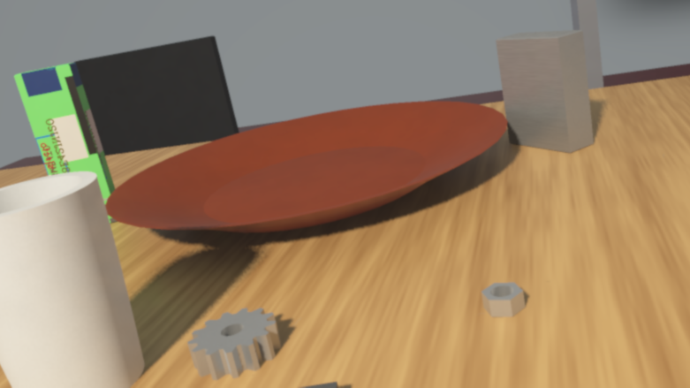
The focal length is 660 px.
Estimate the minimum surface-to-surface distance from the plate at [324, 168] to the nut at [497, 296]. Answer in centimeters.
8.4 centimetres
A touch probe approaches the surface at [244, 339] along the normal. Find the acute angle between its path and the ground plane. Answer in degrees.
90°
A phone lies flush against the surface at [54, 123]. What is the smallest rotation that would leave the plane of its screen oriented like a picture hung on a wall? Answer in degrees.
0°
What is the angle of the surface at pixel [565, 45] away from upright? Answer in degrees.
0°
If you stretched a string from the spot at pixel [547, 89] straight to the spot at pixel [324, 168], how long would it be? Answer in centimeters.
15.6 centimetres
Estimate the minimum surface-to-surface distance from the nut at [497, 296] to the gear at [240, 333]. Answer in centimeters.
7.5 centimetres
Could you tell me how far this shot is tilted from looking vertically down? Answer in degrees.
73°
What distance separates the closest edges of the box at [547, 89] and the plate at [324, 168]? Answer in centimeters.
0.5 centimetres
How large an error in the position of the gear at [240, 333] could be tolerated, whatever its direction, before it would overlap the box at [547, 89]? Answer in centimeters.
22.3 centimetres
